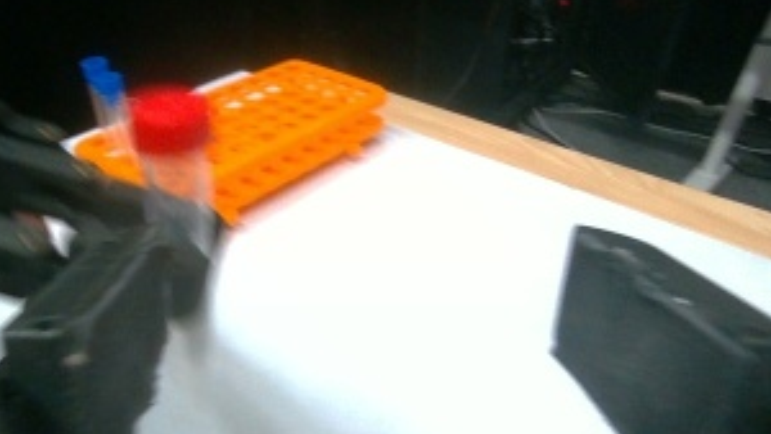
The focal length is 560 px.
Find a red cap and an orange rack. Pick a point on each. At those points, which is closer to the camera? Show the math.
Red cap: pixel (170, 109), depth ≈ 13.1 cm
Orange rack: pixel (294, 119), depth ≈ 44.9 cm
Comparison: 13.1 < 44.9
Closer to the camera: red cap
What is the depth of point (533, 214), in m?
0.412
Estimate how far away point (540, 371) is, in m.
0.299
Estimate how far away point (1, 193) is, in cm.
17.1
